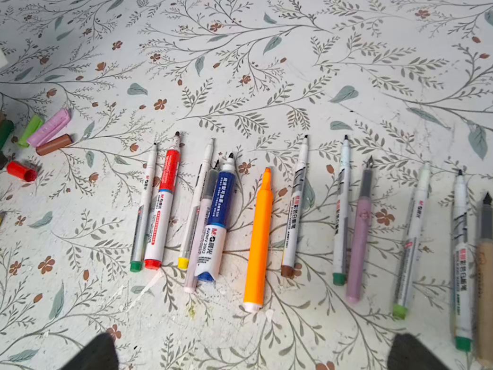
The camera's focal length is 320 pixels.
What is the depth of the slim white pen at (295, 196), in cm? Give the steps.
Physical size ≈ 12.8 cm
Edges: (286, 277), (303, 138)
Apparent size = √((303 − 286)² + (277 − 138)²) = 140 px
Depth = focal length × physical size / apparent size = 320 × 12.8 / 140 = 29.3 cm
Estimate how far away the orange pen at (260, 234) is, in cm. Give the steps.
Physical size ≈ 12.1 cm
Edges: (252, 312), (268, 168)
Apparent size = √((268 − 252)² + (312 − 168)²) = 145 px
Depth = focal length × physical size / apparent size = 320 × 12.1 / 145 = 26.7 cm
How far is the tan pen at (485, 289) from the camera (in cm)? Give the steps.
Physical size ≈ 12.2 cm
Edges: (485, 366), (487, 193)
Apparent size = √((487 − 485)² + (366 − 193)²) = 173 px
Depth = focal length × physical size / apparent size = 320 × 12.2 / 173 = 22.6 cm
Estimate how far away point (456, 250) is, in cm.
24.6
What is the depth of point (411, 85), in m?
0.333
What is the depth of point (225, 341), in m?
0.255
